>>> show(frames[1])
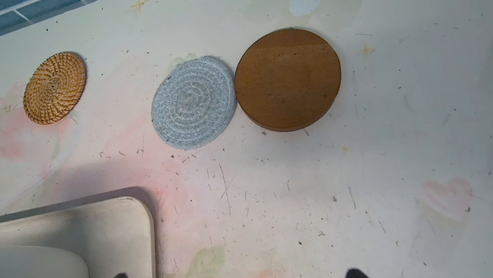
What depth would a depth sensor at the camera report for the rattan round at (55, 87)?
35.2 cm
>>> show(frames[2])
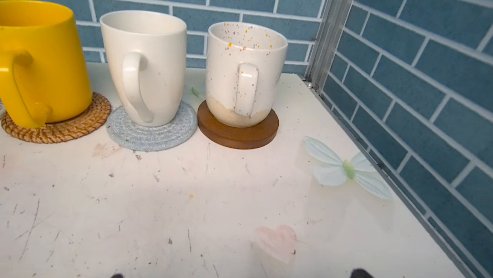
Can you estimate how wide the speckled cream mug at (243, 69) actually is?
8.1 cm
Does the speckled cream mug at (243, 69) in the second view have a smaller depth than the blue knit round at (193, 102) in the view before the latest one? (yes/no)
yes
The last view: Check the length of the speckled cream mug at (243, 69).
12.5 cm
